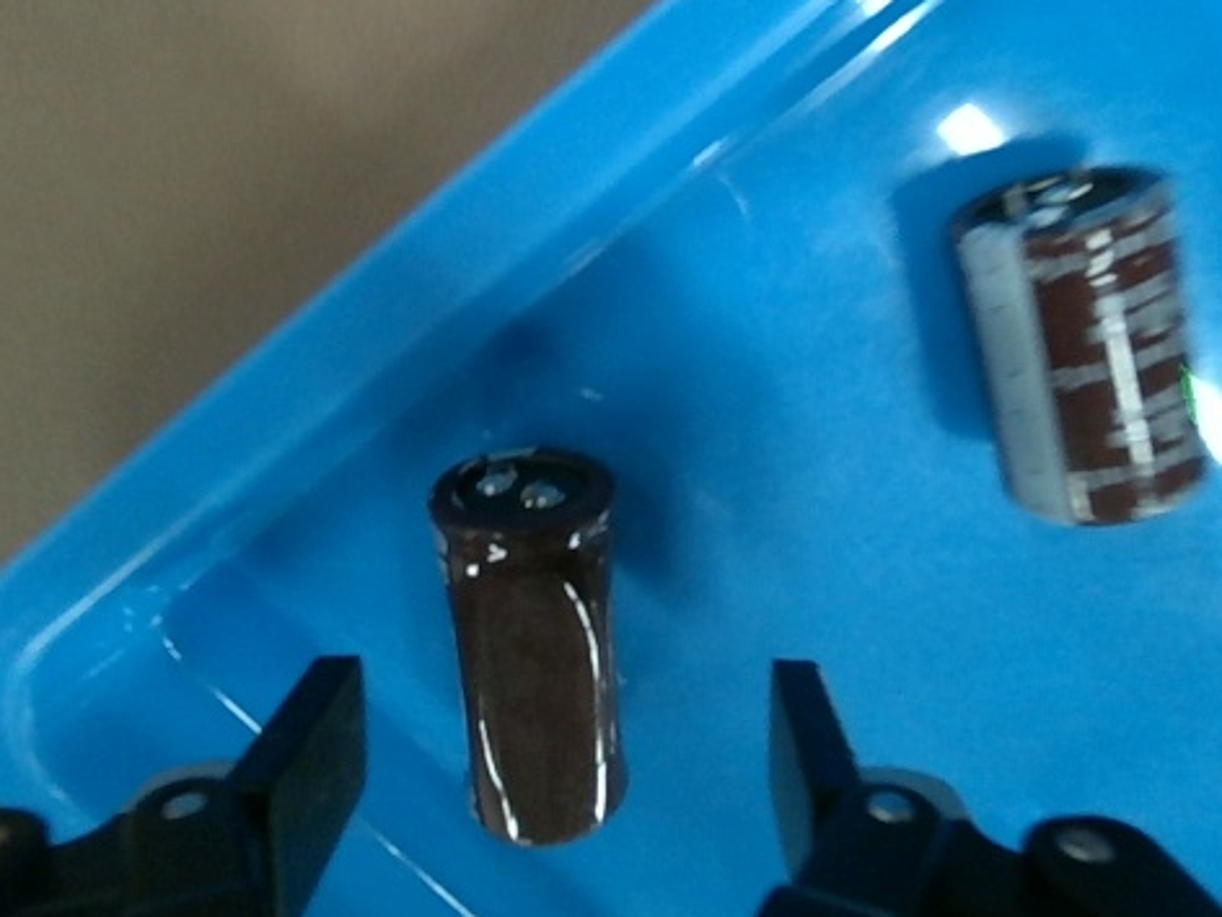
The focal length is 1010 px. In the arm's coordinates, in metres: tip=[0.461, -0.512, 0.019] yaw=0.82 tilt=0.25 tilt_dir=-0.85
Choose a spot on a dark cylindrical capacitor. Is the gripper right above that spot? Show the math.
Dark cylindrical capacitor: at (534, 638)
Going straight down, the gripper lands at: (564, 737)
Offset right in the picture ≈ -0.003 m
Offset up in the picture ≈ 0.021 m
Picture right, in the arm's axes = (cos(yaw), sin(yaw)) = (cos(0.82), sin(0.82)) = (0.682, 0.731)
Picture up, in the arm's axes = (-sin(yaw), cos(yaw)) = (-0.731, 0.682)
Move = offset right * picture right + offset up * picture up = -0.003 * (0.682, 0.731) + 0.021 * (-0.731, 0.682) = (-0.017, 0.012) m
Goal = tip + move = (0.461, -0.512) + (-0.017, 0.012) = (0.444, -0.500) m
Length of the move = sqrt((-0.017)^2 + 0.012^2) = 0.021 m
Lined up (within 0.02 m)? 0.021 >= 0.02, so no
